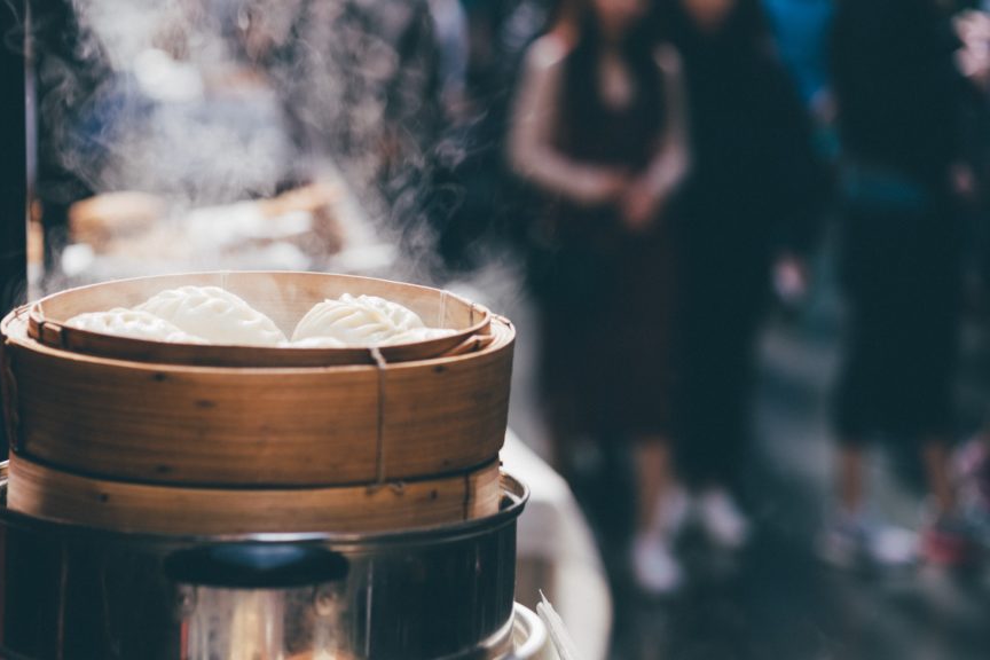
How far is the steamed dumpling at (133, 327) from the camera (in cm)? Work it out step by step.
Endpoints: (65, 323), (201, 339)
Real size ≈ 8.8 cm
Size in pixels = √((201 − 65)² + (339 − 323)²) = 137 px
Focal length ≈ 2750 px
Distance = focal length × real size ÷ size in pixels = 2750 × 8.8 ÷ 137 = 176.6 cm
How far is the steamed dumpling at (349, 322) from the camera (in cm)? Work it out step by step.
Endpoints: (298, 322), (423, 325)
Real size ≈ 8.2 cm
Size in pixels = √((423 − 298)² + (325 − 322)²) = 125 px
Distance = focal length × real size ÷ size in pixels = 2750 × 8.2 ÷ 125 = 180.4 cm
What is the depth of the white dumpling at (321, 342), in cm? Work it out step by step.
Endpoints: (289, 343), (346, 343)
Real size ≈ 3.6 cm
Size in pixels = 346 − 289 = 57 px
Distance = focal length × real size ÷ size in pixels = 2750 × 3.6 ÷ 57 = 173.7 cm
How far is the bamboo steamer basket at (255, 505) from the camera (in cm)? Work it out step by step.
Endpoints: (7, 495), (501, 502)
Real size ≈ 30.0 cm
Size in pixels = √((501 − 7)² + (502 − 495)²) = 494 px
Distance = focal length × real size ÷ size in pixels = 2750 × 30.0 ÷ 494 = 167.0 cm
